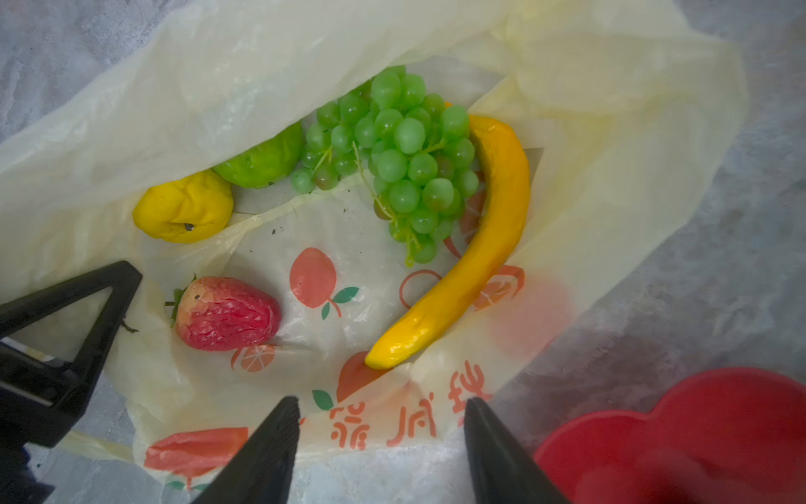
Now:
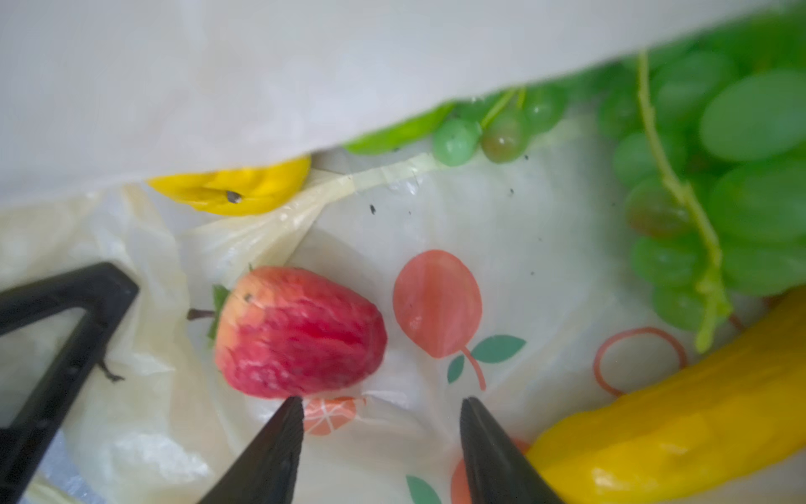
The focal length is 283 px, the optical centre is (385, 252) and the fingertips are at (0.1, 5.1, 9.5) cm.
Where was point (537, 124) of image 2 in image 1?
[341, 170]
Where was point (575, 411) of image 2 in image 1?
[392, 321]
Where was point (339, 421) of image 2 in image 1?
[267, 358]
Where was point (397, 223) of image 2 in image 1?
[287, 237]
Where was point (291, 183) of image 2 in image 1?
[222, 215]
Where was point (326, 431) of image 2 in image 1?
[259, 367]
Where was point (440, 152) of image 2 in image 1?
[295, 187]
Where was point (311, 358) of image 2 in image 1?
[235, 329]
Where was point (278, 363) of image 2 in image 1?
[216, 332]
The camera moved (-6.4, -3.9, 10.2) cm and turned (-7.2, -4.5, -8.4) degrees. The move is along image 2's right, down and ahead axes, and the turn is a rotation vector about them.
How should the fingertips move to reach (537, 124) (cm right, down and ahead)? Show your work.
Match in image 1: (341, 170)
Lens distortion: small
With the camera's turn undone = (341, 170) rotated by (7.2, 4.5, 8.4) degrees = (378, 126)
Shift in x = 378 - 537 = -159 px
Pixels from centre = 378 - 385 = -7 px
Depth = (focal length * move right - pixels from centre * move ahead) / shift = (283 * (-6.4) - (-7) * 10.2) / (-159) = (-1811.2 - (-71.4)) / (-159) = -1739.8 / (-159) = 10.9 cm
Right of the camera: about 5.9 cm
Down from the camera: about -4.6 cm
From the fingertips = (right, down, depth) - fingertips = (5.9, -4.6, 10.9) - (0.1, 5.1, 9.5) = (5.8, -9.7, 1.4) cm
Between the fingers? no
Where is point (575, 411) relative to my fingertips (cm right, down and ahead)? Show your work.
Match in image 1: (392, 321)
Lens distortion: small
With the camera's turn undone = (392, 321) rotated by (7.2, 4.5, 8.4) degrees = (406, 286)
Shift in x = 406 - 575 = -169 px
Pixels from centre = 406 - 385 = 21 px
Depth = (focal length * move right - pixels from centre * move ahead) / shift = (283 * (-6.4) - 21 * 10.2) / (-169) = (-1811.2 - 214.2) / (-169) = -2025.4 / (-169) = 12.0 cm
Right of the camera: about 8.1 cm
Down from the camera: about 6.3 cm
From the fingertips = (right, down, depth) - fingertips = (8.1, 6.3, 12.0) - (0.1, 5.1, 9.5) = (8.0, 1.2, 2.5) cm
Between the fingers? no
